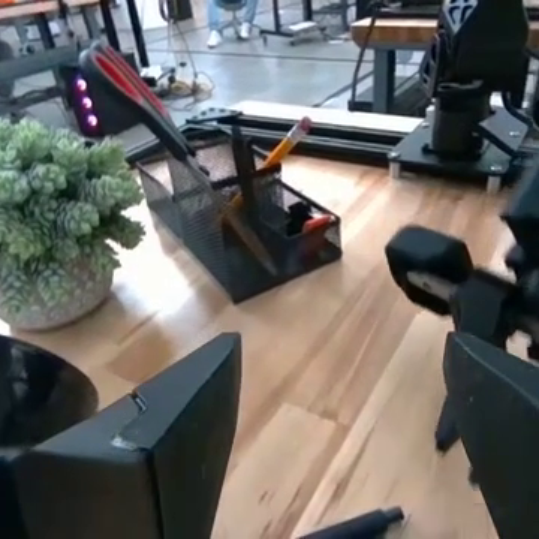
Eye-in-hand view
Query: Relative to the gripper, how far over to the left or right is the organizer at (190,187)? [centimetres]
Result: 10.0 cm to the left
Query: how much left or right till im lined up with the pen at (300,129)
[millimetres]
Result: 17 mm to the left
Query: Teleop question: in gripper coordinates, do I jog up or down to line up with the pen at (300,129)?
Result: up
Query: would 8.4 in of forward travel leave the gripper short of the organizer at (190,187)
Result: yep
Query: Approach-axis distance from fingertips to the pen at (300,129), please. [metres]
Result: 0.247 m
